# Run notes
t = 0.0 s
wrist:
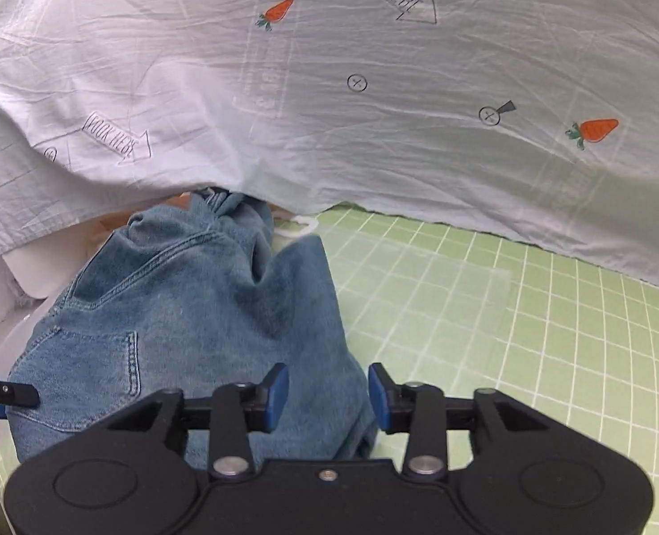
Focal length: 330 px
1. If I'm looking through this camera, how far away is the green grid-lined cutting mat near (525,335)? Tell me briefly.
The camera is 288 mm from the green grid-lined cutting mat near (525,335).
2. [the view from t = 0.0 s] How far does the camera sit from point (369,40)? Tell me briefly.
It's about 344 mm away.
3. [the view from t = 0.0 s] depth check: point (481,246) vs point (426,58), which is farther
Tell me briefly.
Point (481,246) is the farther one.
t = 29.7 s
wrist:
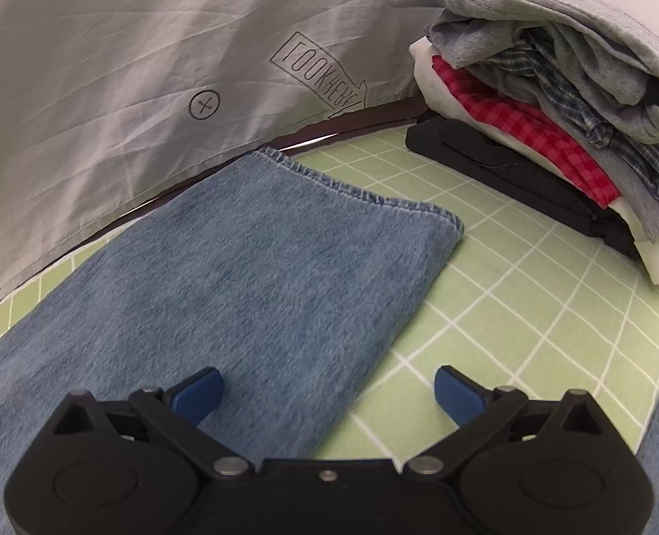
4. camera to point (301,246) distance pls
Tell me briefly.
Point (301,246) sits about 214 mm away.
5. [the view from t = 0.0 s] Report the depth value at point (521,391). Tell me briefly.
Looks like 245 mm.
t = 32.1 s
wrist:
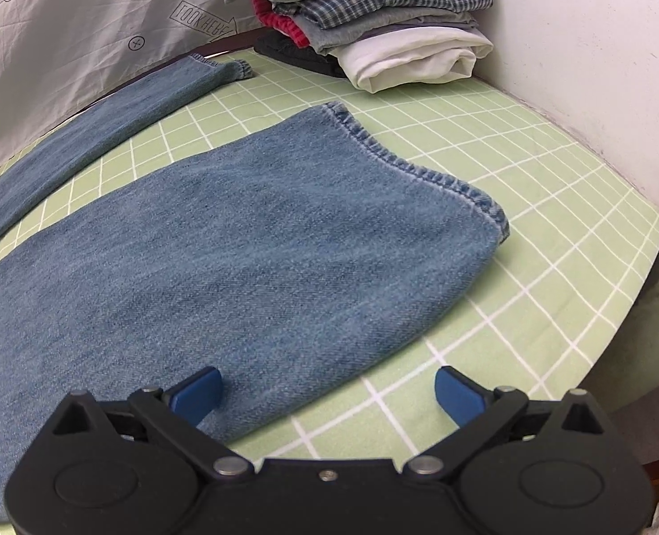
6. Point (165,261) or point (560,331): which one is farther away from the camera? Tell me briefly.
Point (165,261) is the more distant one.
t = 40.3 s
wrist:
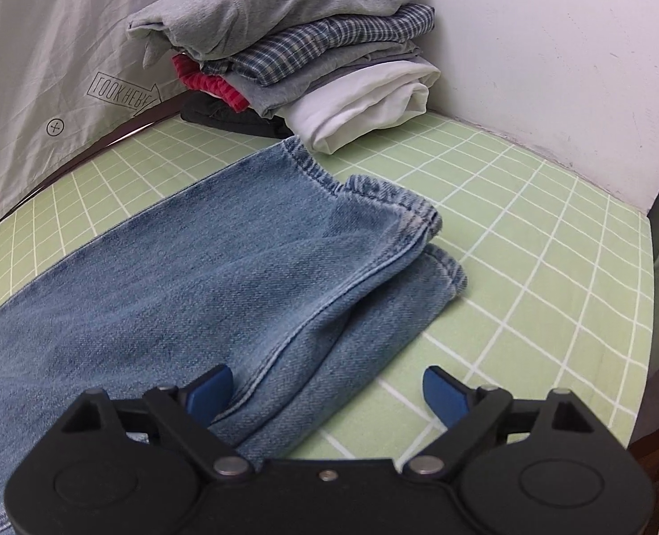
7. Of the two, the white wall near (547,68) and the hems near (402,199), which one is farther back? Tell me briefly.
The white wall, I'd say.
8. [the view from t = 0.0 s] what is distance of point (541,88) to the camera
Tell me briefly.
Roughly 273 mm.
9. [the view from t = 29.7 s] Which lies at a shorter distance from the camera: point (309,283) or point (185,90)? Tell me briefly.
The closer one is point (309,283).
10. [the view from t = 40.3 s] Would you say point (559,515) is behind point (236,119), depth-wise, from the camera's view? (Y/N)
N
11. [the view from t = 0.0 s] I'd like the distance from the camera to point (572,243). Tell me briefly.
It's about 353 mm away.
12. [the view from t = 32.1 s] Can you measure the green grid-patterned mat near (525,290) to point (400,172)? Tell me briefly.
It's about 117 mm.
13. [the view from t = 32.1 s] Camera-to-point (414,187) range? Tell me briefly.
That's 212 mm.
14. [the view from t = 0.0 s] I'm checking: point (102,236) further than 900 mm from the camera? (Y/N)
N
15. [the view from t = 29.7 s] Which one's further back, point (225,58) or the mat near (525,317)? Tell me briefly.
Point (225,58), by depth.
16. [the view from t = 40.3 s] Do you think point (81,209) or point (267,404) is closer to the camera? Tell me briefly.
Point (267,404) is the nearer one.
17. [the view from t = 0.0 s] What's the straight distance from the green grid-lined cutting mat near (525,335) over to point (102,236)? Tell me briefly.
About 619 mm.
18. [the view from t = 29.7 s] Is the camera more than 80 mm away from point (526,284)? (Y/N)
Y
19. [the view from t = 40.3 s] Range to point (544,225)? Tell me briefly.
Close to 238 mm.
